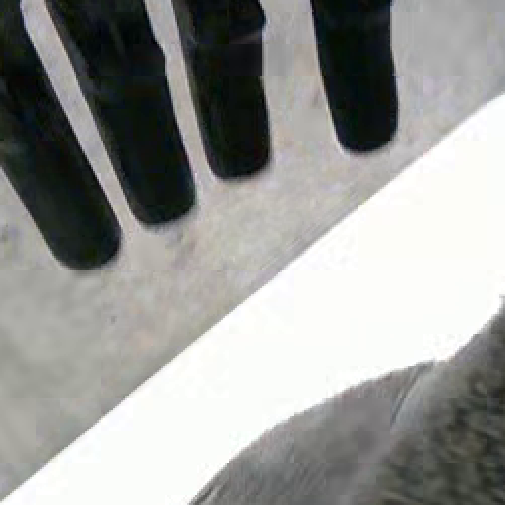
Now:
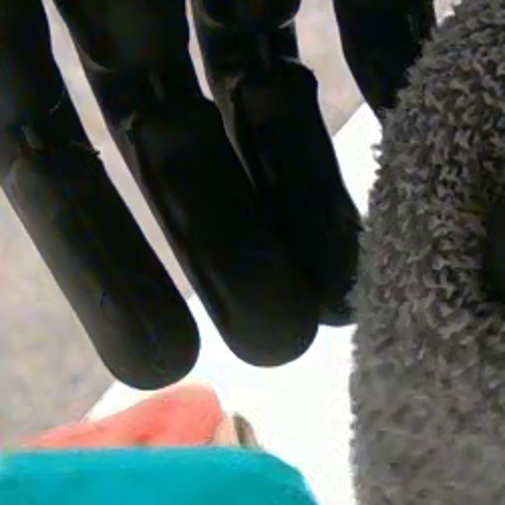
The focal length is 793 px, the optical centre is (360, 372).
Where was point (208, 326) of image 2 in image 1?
out of view
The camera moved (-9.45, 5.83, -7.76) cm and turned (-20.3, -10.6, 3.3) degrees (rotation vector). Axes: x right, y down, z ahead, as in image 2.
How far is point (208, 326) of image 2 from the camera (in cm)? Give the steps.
Same point in image 1: out of view, so can't triangulate
Estimated depth ≈ 61.1 cm
